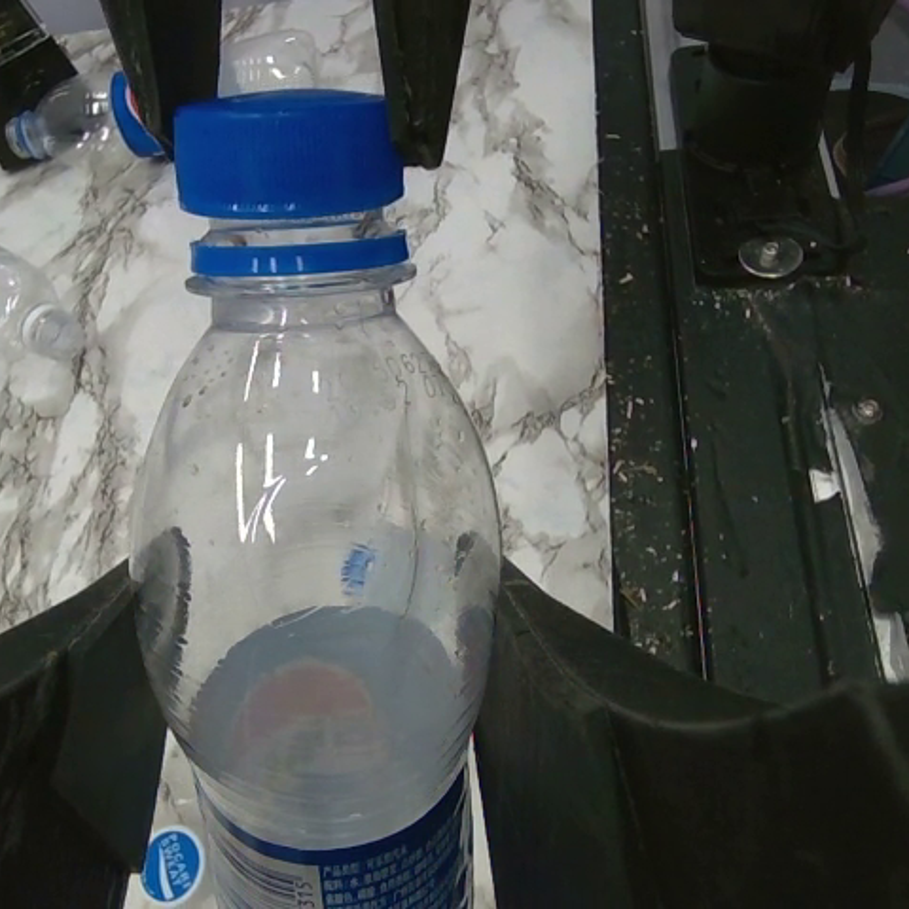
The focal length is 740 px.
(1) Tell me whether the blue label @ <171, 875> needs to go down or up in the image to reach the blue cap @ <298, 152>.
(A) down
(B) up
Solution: B
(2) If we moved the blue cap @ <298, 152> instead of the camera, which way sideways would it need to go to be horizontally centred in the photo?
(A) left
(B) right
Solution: B
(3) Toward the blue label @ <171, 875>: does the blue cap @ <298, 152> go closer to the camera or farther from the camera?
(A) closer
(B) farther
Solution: B
